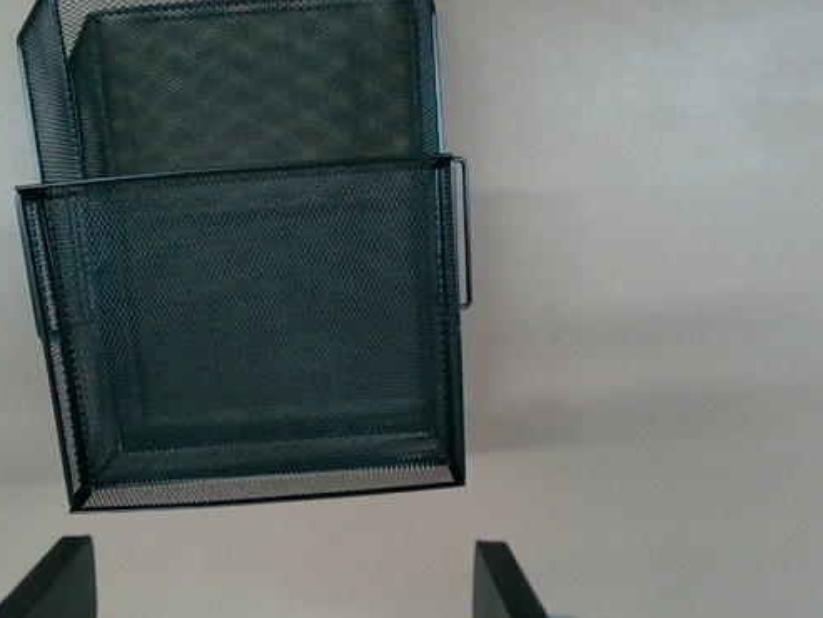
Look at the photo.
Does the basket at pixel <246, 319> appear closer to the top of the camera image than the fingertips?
Yep.

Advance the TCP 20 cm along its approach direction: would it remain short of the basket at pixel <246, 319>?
Yep

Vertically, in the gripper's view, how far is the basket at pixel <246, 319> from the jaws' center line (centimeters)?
1.9 cm up relative to the gripper axis.

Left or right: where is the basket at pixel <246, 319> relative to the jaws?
Confirmed: left.

